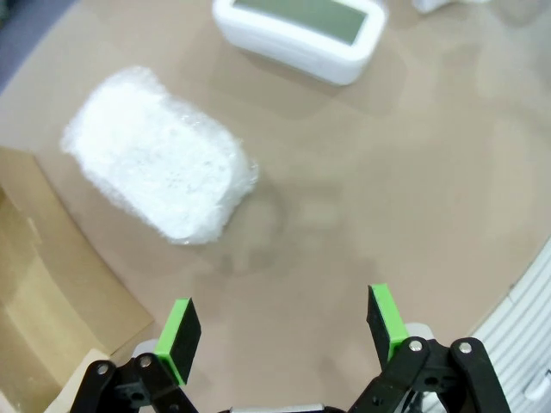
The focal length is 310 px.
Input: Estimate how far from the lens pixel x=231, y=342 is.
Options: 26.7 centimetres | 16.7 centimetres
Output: 26.7 centimetres
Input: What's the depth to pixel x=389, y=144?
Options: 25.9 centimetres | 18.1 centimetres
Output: 25.9 centimetres
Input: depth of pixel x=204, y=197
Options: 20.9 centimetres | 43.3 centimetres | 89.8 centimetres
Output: 20.9 centimetres
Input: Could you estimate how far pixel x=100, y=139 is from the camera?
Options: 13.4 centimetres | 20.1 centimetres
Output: 20.1 centimetres
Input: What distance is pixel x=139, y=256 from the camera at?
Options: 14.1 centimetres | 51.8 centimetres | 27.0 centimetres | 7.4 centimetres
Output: 27.0 centimetres
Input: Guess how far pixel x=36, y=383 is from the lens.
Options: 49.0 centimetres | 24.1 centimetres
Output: 24.1 centimetres
